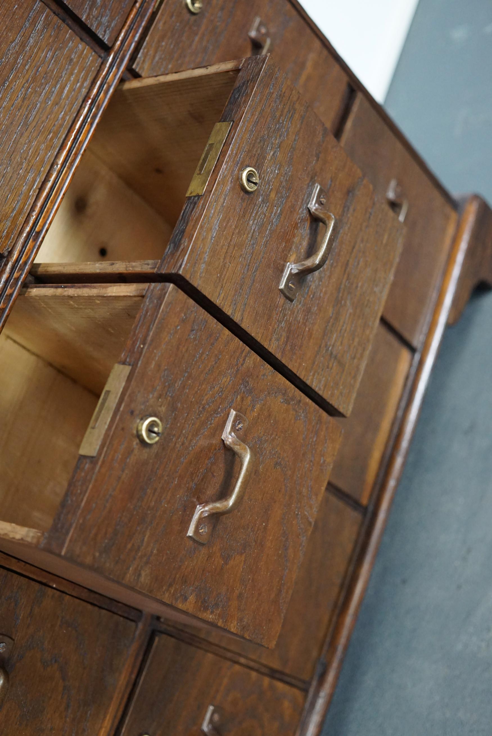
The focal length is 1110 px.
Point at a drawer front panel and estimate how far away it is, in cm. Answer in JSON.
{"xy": [207, 472], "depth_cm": 82.9}
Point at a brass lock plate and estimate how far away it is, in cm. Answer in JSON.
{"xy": [208, 159], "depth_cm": 85.2}
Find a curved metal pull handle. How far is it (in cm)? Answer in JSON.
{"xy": [239, 488], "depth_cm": 82.8}
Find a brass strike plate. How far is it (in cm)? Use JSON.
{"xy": [104, 410], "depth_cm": 77.5}
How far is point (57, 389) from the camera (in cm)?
108.2
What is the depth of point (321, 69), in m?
1.188
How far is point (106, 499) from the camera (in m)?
0.760
